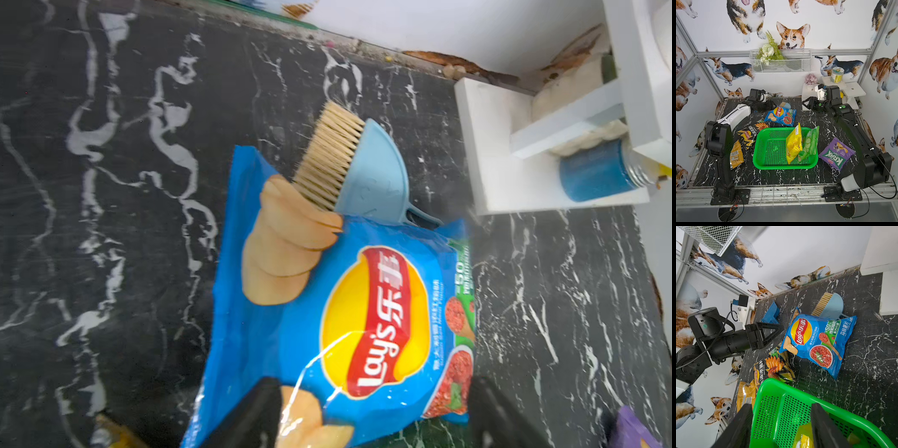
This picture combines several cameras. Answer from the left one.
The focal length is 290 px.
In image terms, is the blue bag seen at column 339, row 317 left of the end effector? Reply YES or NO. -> YES
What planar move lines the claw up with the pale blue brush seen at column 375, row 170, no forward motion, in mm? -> left by 1; up by 16
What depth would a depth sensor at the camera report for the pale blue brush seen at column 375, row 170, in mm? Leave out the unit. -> 260
